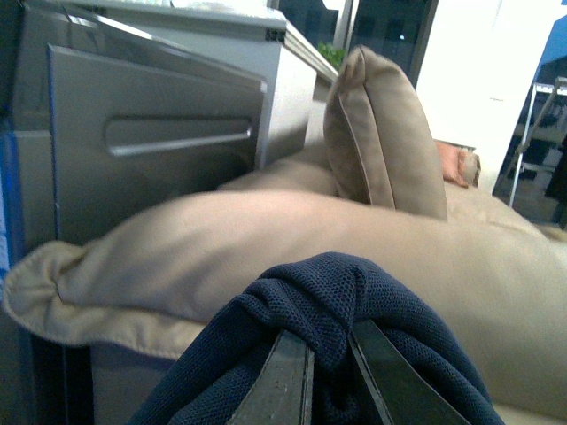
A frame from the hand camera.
Looking at the dark navy clothes at pixel 328,292 and the point at 203,88, the one further back is the point at 203,88.
Looking through the camera, the point at 412,377 is about 66 mm away.
The straight-line distance between the dark navy clothes at pixel 328,292 and the point at 29,363 is 310 mm.
Between the point at 333,312 and the point at 272,40, the nearer to the camera turns out to be the point at 333,312.
The distance from the camera to the point at 432,161 comes out to 531 mm.
The z-distance from the camera to the point at 407,266 is 264 mm.
The z-distance from the camera to the point at 29,363 is 281 mm.
